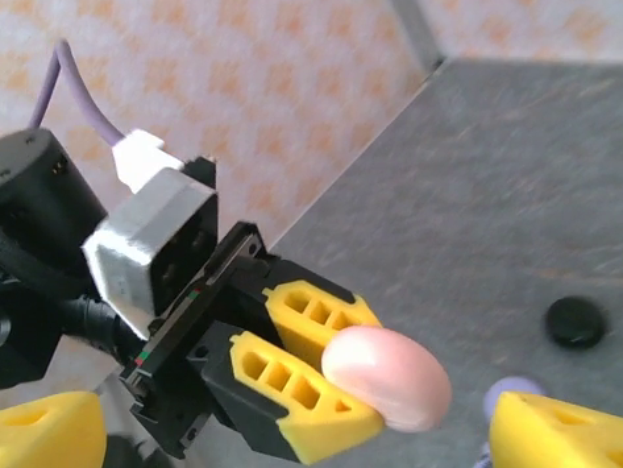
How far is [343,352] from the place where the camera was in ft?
0.627

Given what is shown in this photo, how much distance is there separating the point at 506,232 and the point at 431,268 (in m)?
0.090

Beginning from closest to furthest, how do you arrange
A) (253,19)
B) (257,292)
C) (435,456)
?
1. (257,292)
2. (435,456)
3. (253,19)

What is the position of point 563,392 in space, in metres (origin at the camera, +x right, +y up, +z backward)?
(0.206, -0.129, -0.429)

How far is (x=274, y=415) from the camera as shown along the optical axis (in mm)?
190

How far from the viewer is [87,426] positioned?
88 millimetres

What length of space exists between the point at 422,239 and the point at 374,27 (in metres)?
0.432

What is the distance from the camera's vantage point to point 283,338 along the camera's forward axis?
0.741ft

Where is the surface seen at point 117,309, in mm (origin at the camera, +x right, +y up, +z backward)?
(-78, -30, -205)

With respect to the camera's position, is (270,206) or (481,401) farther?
(270,206)

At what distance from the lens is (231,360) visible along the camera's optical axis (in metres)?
0.203

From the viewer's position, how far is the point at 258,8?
2.485 ft

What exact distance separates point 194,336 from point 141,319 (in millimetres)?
24

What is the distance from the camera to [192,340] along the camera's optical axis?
0.707ft

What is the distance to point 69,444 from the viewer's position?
81 mm

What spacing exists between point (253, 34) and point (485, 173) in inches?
15.57

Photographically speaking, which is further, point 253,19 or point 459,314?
point 253,19

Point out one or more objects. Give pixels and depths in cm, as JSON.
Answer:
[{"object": "black disc", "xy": [576, 322], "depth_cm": 44.0}]
